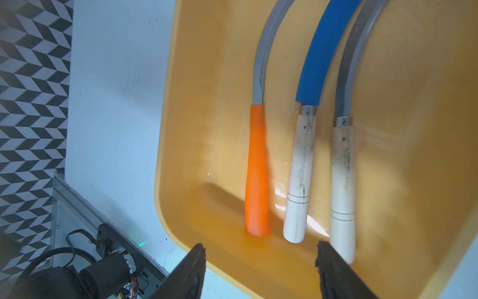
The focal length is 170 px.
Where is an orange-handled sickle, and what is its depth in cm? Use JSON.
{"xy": [258, 227], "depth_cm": 19.3}
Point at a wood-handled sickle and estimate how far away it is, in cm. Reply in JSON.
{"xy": [342, 173], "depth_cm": 15.1}
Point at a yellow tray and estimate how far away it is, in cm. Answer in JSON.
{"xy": [415, 104], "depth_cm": 13.6}
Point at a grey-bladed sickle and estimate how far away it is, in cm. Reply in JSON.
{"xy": [279, 10], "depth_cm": 16.5}
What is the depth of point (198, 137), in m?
0.215
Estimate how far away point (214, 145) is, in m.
0.212
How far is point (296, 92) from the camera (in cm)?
16.8
